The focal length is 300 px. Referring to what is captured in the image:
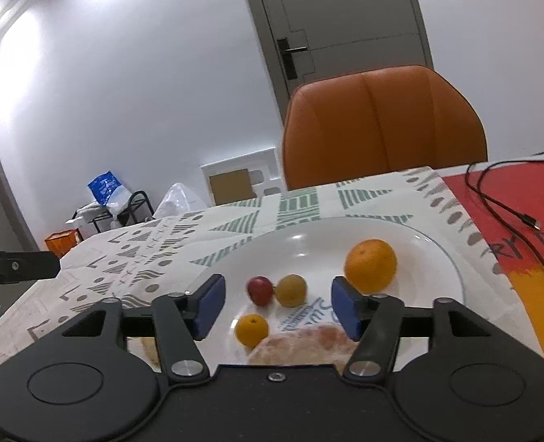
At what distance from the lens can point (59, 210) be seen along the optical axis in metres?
2.113

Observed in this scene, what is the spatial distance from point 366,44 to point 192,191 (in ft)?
4.372

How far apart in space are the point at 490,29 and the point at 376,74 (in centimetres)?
57.7

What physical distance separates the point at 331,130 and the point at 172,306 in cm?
61.2

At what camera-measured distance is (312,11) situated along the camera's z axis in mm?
1284

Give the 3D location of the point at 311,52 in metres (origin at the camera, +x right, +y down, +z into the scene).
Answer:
(0.202, -0.872, 1.391)

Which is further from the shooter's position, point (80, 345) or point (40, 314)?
point (40, 314)

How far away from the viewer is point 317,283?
0.257 m

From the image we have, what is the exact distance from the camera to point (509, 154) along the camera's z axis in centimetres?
83.8

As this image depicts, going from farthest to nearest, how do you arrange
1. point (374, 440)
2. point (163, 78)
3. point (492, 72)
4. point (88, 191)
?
point (88, 191), point (163, 78), point (492, 72), point (374, 440)

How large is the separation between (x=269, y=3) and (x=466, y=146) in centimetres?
129.8

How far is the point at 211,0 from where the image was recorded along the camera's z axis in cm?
130.9

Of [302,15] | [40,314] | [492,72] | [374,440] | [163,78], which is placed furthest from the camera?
[163,78]

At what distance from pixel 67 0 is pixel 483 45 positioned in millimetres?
2462

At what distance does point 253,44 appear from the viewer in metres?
1.411

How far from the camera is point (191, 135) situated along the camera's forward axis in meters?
1.695

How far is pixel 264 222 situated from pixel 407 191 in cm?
19.1

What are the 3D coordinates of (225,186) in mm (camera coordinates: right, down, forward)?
(-270, -201, 1750)

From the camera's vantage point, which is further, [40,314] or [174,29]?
[174,29]

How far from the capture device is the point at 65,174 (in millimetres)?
1948

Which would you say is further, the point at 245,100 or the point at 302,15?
the point at 245,100

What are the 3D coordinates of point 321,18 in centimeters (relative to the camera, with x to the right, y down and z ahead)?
(25.1, -104.4, 129.5)

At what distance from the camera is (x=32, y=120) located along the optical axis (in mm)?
1768
